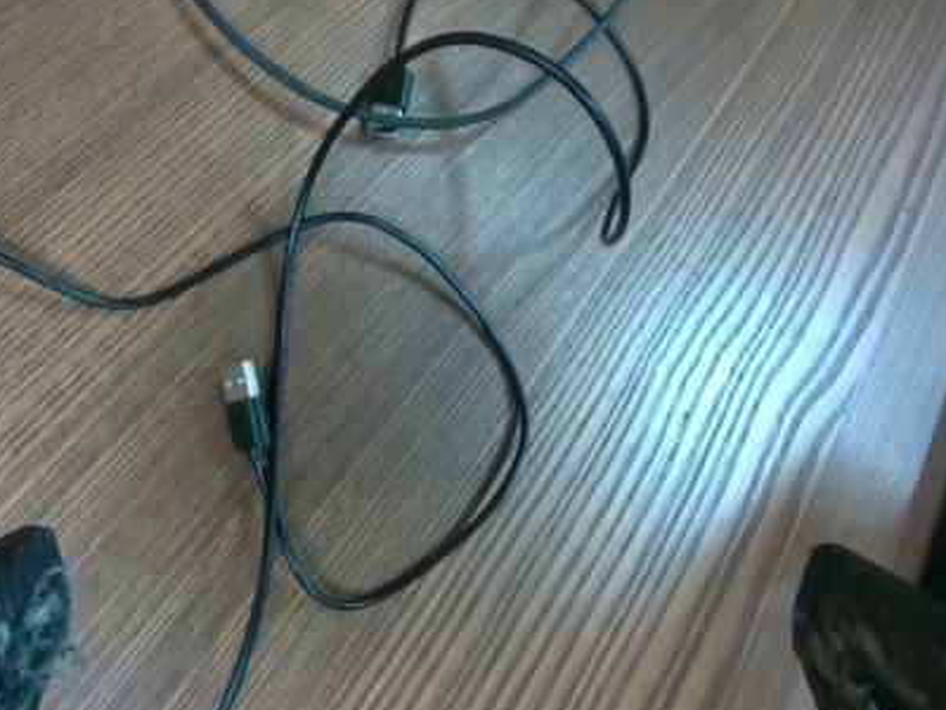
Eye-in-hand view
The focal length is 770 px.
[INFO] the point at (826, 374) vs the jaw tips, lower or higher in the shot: higher
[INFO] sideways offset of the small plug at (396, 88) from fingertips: left: 1.8 centimetres
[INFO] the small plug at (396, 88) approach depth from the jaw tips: 24.3 centimetres
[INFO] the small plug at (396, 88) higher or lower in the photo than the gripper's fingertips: higher
